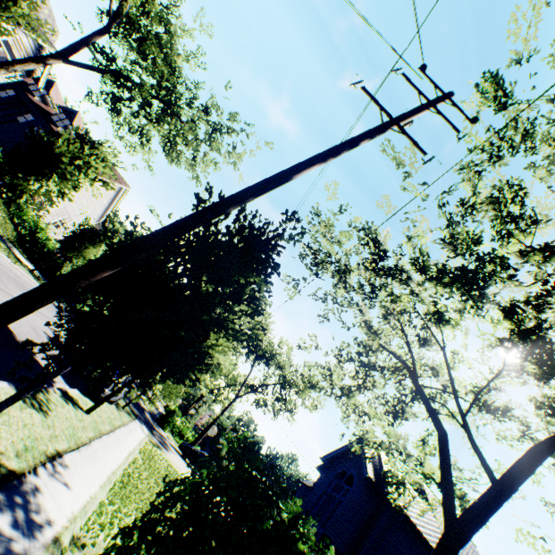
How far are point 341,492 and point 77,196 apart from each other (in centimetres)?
3936

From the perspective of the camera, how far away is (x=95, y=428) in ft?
33.4

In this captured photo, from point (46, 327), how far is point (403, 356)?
1677cm

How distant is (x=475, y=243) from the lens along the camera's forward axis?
6.52 metres

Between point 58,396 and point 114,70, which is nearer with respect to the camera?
point 58,396

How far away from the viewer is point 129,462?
11.5 meters

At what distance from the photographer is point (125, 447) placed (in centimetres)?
1225

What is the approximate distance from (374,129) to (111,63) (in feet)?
58.2

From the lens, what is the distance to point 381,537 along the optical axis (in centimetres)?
1367

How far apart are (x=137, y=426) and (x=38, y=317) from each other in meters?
8.78

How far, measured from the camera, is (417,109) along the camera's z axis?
6.66 m

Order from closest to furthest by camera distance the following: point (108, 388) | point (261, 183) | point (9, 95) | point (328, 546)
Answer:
point (261, 183), point (108, 388), point (328, 546), point (9, 95)

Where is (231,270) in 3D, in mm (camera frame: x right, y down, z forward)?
(-975, -156, 5992)

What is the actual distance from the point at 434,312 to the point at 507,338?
2418 millimetres

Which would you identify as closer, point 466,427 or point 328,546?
point 466,427

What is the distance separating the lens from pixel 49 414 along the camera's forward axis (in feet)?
24.9

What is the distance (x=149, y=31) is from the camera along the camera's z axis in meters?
20.0

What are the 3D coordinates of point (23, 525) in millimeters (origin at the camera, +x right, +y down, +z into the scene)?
(-3798, 3698, 4303)

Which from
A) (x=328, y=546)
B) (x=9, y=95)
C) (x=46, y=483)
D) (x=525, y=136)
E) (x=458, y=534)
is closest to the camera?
(x=46, y=483)

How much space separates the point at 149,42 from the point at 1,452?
81.9 ft

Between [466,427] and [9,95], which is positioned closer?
[466,427]

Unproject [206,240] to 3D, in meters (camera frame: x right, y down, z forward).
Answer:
(-1.45, -0.76, 5.88)

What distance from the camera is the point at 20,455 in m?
5.30
